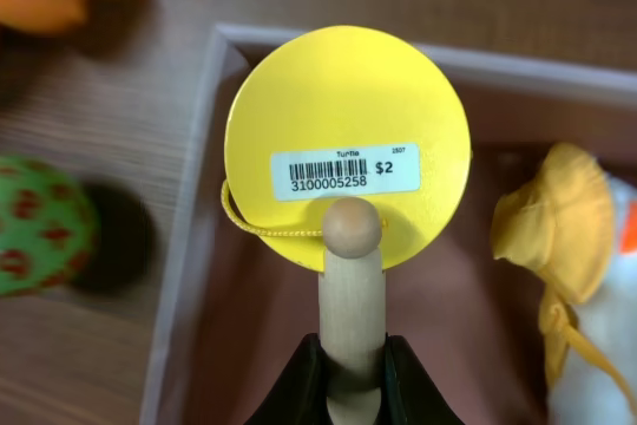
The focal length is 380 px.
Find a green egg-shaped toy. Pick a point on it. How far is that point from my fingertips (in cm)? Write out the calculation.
Where the fingertips would meet: at (361, 351), depth ~ 9.5 cm
Green egg-shaped toy: at (41, 214), depth ~ 16.0 cm
Forward = object depth - fingertip depth = 16.0 - 9.5 = 6.5 cm
Right of the fingertips ~ -13.5 cm
Down from the fingertips ~ -3.4 cm
Straight-line distance = sqrt(forward**2 + right**2 + down**2) = sqrt(6.5**2 + (-13.5)**2 + (-3.4)**2) = 15.4 cm
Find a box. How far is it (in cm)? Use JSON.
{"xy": [479, 366], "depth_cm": 17.0}
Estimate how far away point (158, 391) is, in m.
0.197
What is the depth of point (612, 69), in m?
0.164
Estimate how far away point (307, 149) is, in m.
0.073
